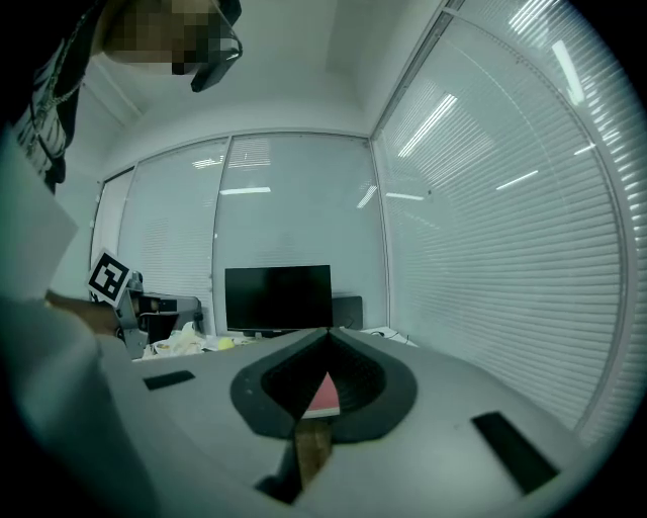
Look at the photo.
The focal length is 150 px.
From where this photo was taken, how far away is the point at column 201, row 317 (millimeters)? around 737 mm
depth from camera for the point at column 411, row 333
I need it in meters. around 0.792 m
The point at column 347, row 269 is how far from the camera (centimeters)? around 105.6 cm
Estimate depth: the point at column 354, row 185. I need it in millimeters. around 1135 mm
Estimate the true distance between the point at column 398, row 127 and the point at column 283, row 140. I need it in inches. around 36.4 in
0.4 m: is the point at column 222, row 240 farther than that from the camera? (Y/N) Y
